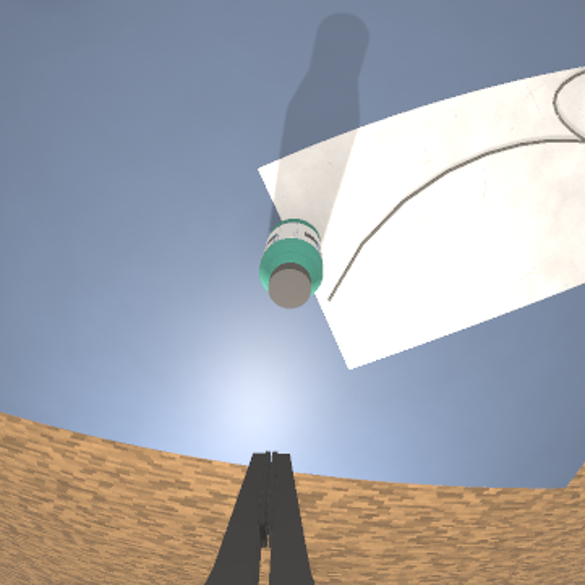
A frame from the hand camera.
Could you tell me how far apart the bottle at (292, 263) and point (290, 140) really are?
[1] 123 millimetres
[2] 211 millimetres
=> 1
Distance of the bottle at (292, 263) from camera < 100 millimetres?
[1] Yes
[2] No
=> 2
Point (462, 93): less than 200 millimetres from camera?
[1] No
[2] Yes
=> 1
